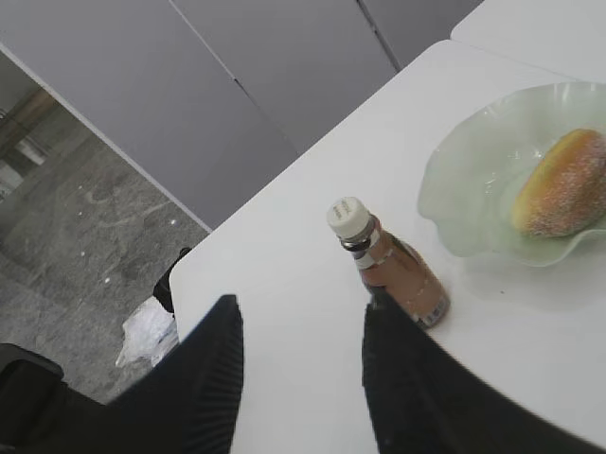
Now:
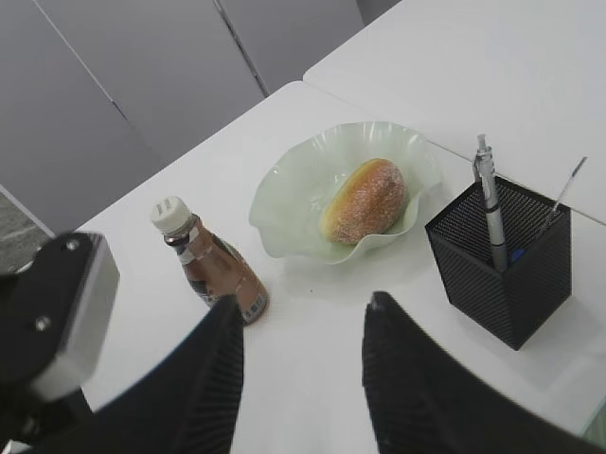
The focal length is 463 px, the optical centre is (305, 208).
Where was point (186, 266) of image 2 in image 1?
[363, 270]
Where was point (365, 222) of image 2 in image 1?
[574, 211]
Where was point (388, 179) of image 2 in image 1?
[603, 156]
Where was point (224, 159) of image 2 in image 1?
[370, 138]
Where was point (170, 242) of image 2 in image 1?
[348, 247]
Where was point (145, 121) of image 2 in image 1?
[272, 100]
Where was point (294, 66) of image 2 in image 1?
[423, 22]
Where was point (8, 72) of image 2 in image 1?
[148, 66]
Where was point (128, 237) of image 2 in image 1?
[279, 226]
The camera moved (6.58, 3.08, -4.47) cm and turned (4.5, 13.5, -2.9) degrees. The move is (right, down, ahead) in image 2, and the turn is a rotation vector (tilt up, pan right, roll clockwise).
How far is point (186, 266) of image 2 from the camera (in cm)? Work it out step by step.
Same point in image 1: (363, 270)
Lens distortion: small
Corrected for the turn = (363, 270) rotated by (-4.5, -13.5, 2.9) degrees = (249, 308)
Disparity in x = 249 − 186 = 63 px
Pixels from centre = 249 − 305 = -56 px
Depth = (focal length × move right − pixels from centre × move ahead) ÷ disparity = (463 × 6.58 − (-56) × (-4.47)) ÷ 63 = (3046.54 − 250.32) ÷ 63 = 2796.22 ÷ 63 = 44.4 cm
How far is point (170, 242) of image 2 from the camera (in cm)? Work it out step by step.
Same point in image 1: (348, 247)
Lens distortion: small
Corrected for the turn = (348, 247) rotated by (-4.5, -13.5, 2.9) degrees = (235, 284)
Disparity in x = 235 − 170 = 65 px
Pixels from centre = 235 − 305 = -70 px
Depth = (focal length × move right − pixels from centre × move ahead) ÷ disparity = (463 × 6.58 − (-70) × (-4.47)) ÷ 65 = (3046.54 − 312.9) ÷ 65 = 2733.64 ÷ 65 = 42.1 cm
